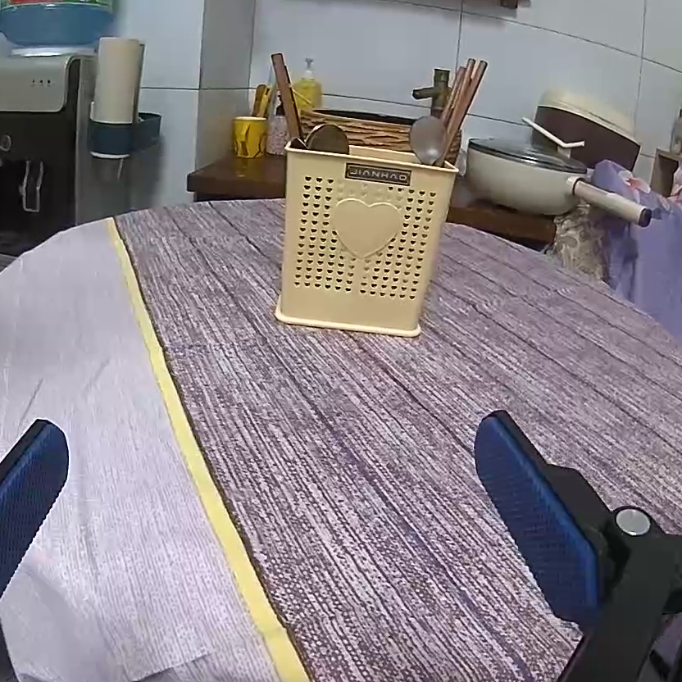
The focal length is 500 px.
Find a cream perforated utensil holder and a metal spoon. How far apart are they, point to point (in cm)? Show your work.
Cream perforated utensil holder: at (366, 242), depth ≈ 41.2 cm
Metal spoon: at (429, 137), depth ≈ 41.7 cm
Difference in the image plane ≈ 11.2 cm
Depth difference = 41.7 − 41.2 = 0.5 cm
Straight-line distance = √(difference in the image plane² + depth difference²) = √(11.2² + 0.5²) = 11.2 cm
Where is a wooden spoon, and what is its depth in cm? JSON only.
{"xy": [329, 139], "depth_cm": 43.0}
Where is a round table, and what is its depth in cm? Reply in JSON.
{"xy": [352, 463], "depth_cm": 28.4}
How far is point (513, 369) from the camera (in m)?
0.395
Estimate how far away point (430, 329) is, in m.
0.455
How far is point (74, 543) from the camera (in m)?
0.207
